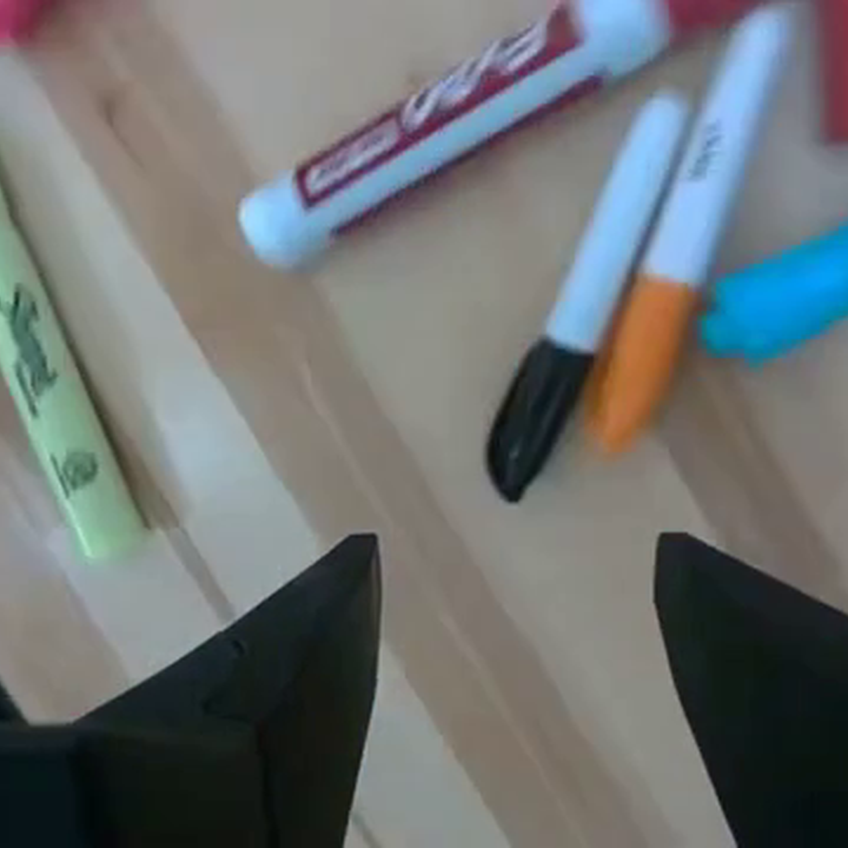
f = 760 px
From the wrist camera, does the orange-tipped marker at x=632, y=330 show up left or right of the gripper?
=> right
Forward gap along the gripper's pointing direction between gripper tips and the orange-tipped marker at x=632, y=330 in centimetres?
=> approximately 5.3 cm
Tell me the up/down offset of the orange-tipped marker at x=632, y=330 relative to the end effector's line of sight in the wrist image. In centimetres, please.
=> 2.0 cm up
